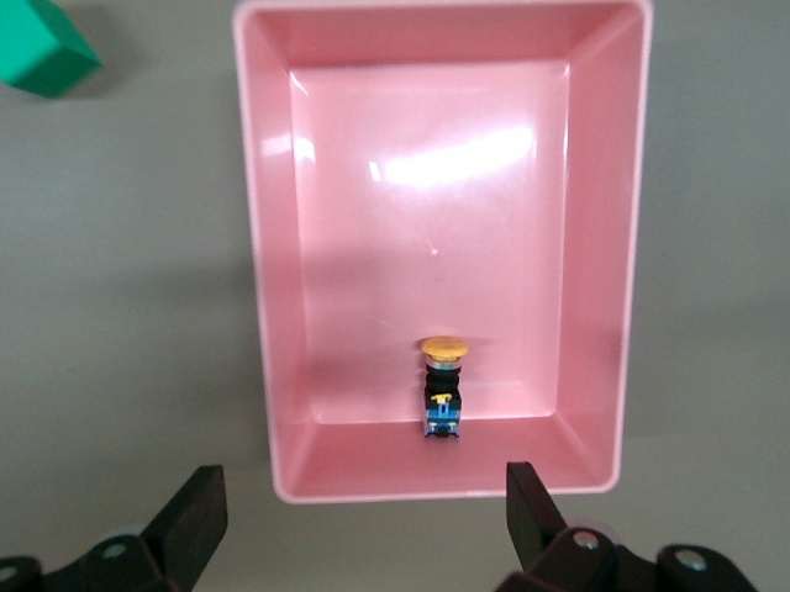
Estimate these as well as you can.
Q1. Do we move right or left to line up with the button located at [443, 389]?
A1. Right

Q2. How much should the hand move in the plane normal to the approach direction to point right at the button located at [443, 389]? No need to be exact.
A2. Right by 5 cm, then down by 4 cm

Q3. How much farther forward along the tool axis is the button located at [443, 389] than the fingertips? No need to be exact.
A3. 23 cm

